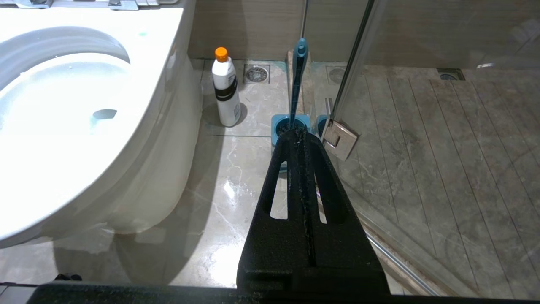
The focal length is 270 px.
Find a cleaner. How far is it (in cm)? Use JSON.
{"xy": [224, 72], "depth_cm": 67.2}
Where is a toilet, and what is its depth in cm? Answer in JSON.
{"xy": [102, 94], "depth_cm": 61.4}
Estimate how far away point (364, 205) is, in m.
0.576
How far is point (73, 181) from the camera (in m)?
0.334
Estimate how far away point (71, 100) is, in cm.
58.6
